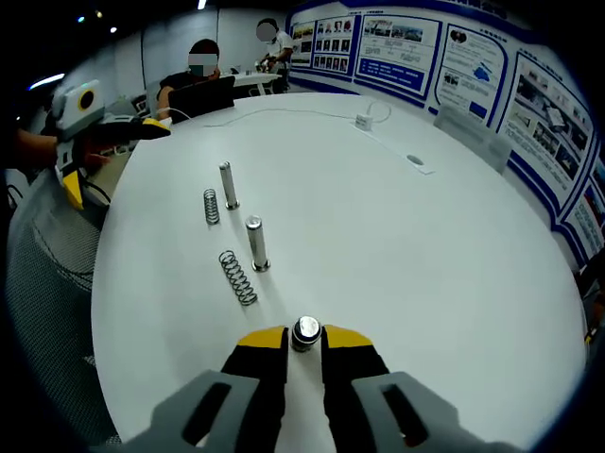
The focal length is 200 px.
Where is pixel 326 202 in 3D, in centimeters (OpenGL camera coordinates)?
(2.5, 3.9, -24.2)

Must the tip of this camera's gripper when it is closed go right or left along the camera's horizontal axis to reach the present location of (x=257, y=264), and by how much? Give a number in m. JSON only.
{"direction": "left", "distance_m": 0.047}

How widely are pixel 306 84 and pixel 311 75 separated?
27.3cm

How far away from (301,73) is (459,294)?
14.421 ft

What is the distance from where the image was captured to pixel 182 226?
201mm

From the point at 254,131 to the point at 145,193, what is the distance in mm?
263

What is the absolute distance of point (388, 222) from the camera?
229 mm

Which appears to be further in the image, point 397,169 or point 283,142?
point 283,142

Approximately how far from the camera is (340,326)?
14.7 cm

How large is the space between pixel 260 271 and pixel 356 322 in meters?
0.095

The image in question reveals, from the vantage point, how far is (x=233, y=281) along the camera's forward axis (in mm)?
162

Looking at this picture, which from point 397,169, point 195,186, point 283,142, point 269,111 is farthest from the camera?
point 269,111

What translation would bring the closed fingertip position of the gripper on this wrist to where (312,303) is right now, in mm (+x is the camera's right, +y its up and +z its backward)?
(1, 4, -33)

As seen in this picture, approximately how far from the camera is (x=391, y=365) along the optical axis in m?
0.124

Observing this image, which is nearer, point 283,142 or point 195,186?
point 195,186

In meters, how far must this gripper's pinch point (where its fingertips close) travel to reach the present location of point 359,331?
0.047

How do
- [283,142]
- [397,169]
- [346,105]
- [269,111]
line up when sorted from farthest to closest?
[346,105], [269,111], [283,142], [397,169]

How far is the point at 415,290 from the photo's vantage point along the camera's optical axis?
170 millimetres

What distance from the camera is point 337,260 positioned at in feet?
0.620

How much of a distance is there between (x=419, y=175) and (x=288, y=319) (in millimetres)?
340

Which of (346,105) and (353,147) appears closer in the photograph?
(353,147)

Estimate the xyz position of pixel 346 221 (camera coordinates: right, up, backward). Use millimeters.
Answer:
(46, 14, -223)

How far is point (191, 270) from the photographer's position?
0.167 metres

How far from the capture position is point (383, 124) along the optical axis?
524mm

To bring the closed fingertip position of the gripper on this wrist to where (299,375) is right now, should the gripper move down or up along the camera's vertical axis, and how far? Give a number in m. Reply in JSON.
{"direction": "down", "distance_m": 0.042}

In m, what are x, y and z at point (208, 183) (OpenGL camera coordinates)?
(-0.140, 0.072, -0.255)

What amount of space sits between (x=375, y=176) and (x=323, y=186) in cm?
9.6
